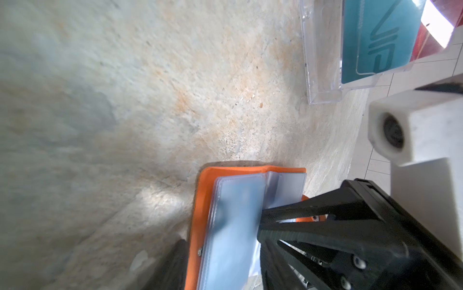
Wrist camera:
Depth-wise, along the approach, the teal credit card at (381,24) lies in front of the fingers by eleven centimetres.
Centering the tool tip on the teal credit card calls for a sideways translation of fourteen centimetres to the right.
